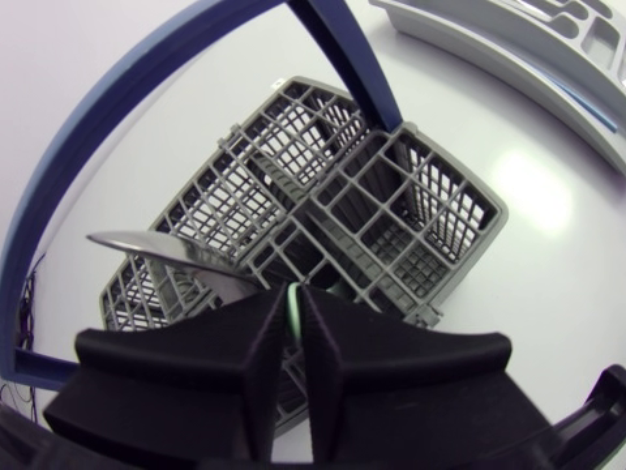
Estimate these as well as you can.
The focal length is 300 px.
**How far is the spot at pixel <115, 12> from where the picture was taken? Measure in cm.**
I'd say 32.5 cm.

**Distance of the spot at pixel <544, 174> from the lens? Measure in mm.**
About 194 mm from the camera.

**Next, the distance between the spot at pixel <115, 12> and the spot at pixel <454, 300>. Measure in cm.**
Approximately 65.0 cm.

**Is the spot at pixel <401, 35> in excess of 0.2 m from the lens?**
yes

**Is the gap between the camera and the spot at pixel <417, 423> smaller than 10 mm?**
no

